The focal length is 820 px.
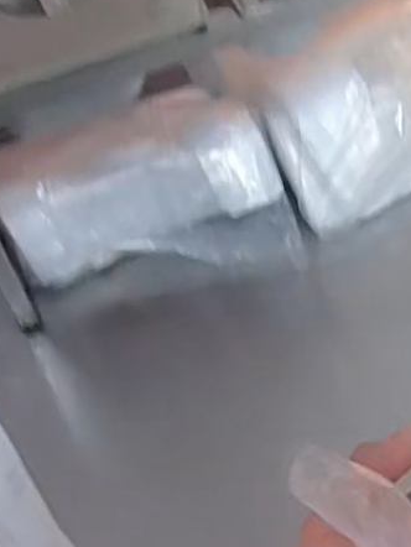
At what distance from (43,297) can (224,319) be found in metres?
0.161

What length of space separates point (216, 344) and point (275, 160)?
173 millimetres

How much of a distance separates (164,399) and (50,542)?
0.636ft

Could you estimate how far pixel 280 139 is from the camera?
27.55 inches

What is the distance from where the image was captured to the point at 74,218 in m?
0.678

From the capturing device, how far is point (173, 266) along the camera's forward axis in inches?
28.95

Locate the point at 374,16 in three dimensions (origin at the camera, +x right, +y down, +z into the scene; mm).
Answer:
(143, -213, 715)

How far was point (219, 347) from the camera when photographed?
75.0cm

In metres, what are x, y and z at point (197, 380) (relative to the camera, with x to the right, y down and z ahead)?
(-0.007, 0.098, 0.747)

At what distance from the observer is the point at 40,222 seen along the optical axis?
0.672 metres

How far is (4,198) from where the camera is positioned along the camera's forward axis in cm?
67.4

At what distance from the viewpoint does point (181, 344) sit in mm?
742

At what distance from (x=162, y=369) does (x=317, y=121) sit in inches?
9.92

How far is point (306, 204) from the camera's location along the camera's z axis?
70.2cm

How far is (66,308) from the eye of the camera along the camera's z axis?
0.708 meters

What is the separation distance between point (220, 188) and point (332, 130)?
106mm

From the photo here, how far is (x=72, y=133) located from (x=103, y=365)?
19.5 centimetres

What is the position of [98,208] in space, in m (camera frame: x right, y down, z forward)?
(-0.085, -0.050, 0.681)
